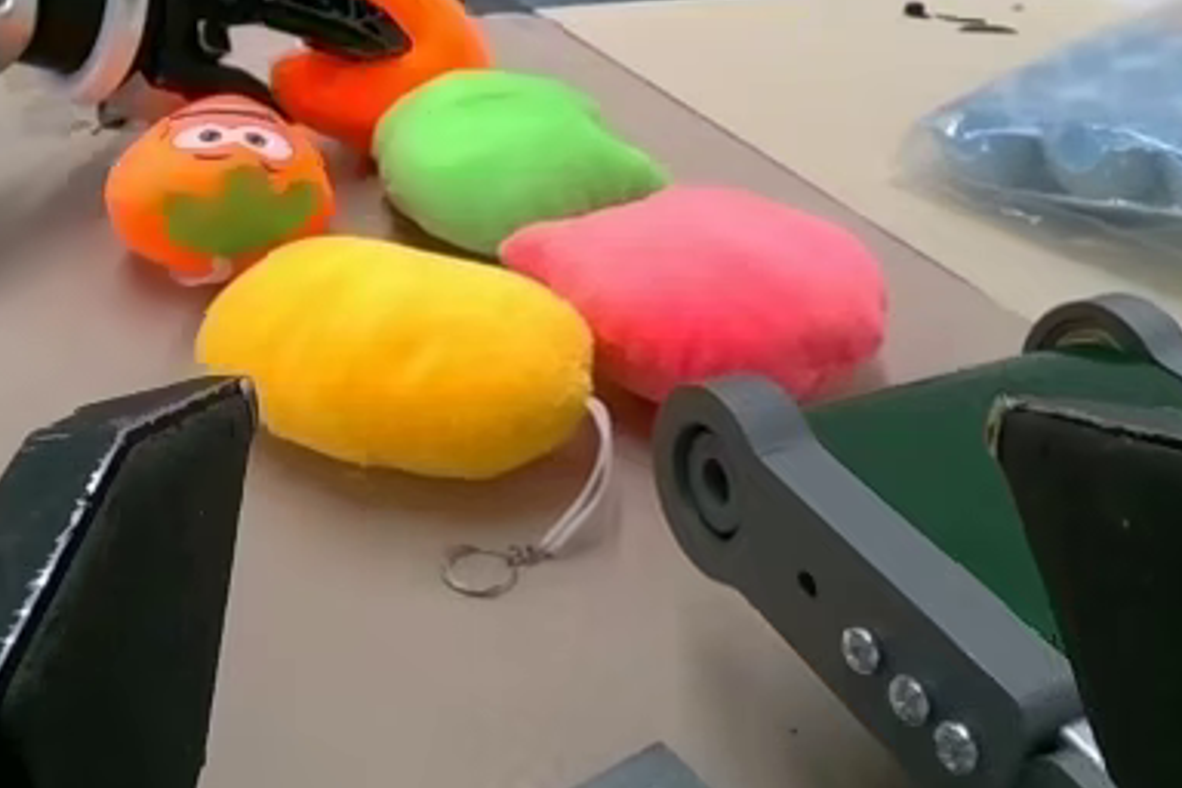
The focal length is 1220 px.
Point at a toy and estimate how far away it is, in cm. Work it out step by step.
Location: (217, 180)
Endpoints: (122, 236), (311, 138)
Size in the image = sqrt((311 - 122)**2 + (236 - 138)**2) = 213 px
True size ~ 6.9 cm
Depth = focal length * true size / size in the image = 1220 * 6.9 / 213 = 39.5 cm
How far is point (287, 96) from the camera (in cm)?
48.7
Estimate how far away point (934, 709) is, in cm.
18.7
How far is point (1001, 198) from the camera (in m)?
0.469
